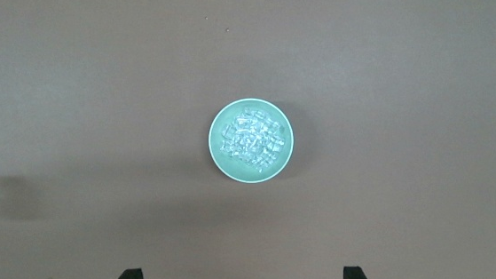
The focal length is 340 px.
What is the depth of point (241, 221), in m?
0.616
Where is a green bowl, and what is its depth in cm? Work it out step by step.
Position in the image: (233, 167)
Edge pixels: (208, 140), (293, 140)
Span in the image = 293 - 208 = 85 px
Physical span ≈ 13.7 cm
Depth = focal length · physical span / span in the image = 340 · 13.7 / 85 = 54.8 cm
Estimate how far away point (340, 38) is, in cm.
57.3
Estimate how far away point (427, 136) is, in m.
0.590
